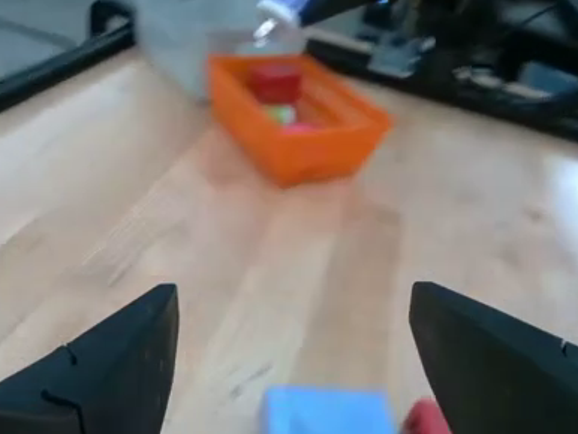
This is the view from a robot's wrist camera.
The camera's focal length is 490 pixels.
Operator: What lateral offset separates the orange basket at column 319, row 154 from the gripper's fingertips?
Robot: 0.046 m right.
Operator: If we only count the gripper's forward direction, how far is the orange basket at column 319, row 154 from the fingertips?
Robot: Approx. 0.282 m.
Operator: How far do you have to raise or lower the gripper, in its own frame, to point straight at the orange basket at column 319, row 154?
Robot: 0.032 m down.
